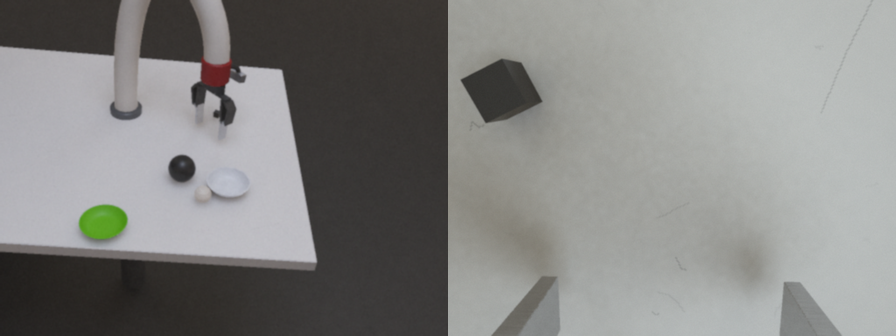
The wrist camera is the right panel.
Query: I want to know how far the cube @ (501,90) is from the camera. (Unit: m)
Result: 0.124 m
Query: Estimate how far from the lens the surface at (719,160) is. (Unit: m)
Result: 0.147 m
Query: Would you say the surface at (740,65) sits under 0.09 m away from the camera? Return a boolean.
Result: false
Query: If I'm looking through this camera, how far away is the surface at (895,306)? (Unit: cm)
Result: 16.3 cm
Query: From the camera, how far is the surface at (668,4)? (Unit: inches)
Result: 5.3 in
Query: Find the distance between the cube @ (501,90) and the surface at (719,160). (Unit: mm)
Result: 87 mm
